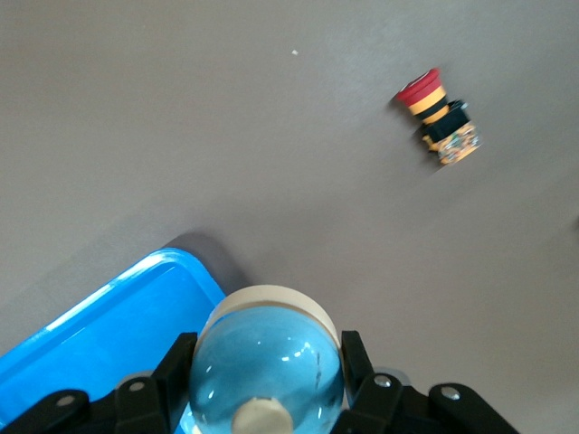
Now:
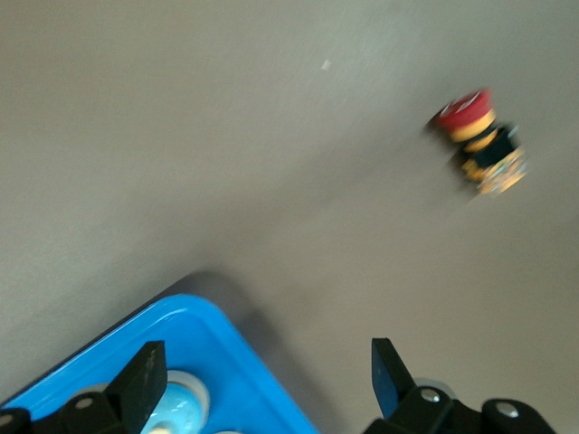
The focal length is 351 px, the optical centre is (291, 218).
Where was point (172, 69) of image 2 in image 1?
[166, 60]
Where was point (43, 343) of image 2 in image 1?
[68, 287]
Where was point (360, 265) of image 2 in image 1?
[330, 231]
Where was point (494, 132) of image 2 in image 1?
[446, 106]
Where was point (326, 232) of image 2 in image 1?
[298, 200]
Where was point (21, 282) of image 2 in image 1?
[51, 236]
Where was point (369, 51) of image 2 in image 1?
[333, 37]
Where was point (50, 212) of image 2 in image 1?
[72, 180]
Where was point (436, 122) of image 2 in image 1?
[397, 99]
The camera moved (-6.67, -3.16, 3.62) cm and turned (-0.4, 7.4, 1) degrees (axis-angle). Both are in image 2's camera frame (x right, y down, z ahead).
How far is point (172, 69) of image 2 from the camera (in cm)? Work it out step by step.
Same point in image 1: (166, 60)
Lens distortion: small
Without the rotation = (166, 60) rotated by (0.4, -7.4, -1) degrees = (109, 51)
Shift in x = 109 − 172 = -63 px
Pixels from centre = 109 − 291 = -182 px
Depth = (focal length × move right − pixels from centre × move ahead) / shift = (351 × (-6.67) − (-182) × 3.62) / (-63) = (-2341.17 − (-658.84)) / (-63) = -1682.33 / (-63) = 26.7 cm
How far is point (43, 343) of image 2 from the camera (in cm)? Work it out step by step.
Same point in image 1: (68, 287)
Lens distortion: small
Without the rotation = (68, 287) rotated by (0.4, -7.4, -1) degrees = (0, 296)
Shift in y = 296 − 343 = -47 px
Pixels from centre = 296 − 218 = 78 px
Depth = (focal length × move down − pixels from centre × move ahead) / shift = (351 × (-3.16) − 78 × 3.62) / (-47) = (-1109.16 − 282.36) / (-47) = -1391.52 / (-47) = 29.6 cm
